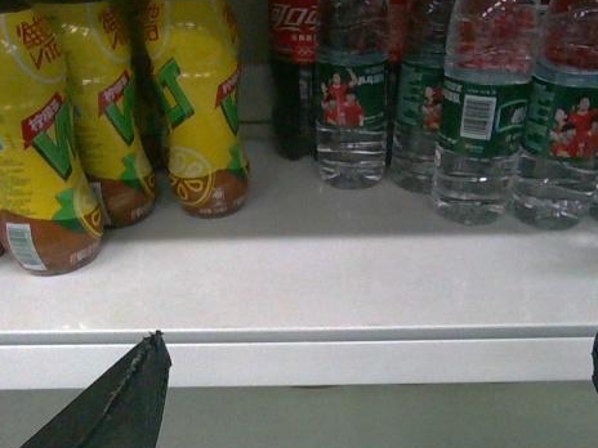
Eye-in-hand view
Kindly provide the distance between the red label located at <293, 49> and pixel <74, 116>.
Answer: 204 mm
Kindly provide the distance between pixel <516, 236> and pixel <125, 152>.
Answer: 310 mm
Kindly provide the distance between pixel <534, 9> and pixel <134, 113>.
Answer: 318 mm
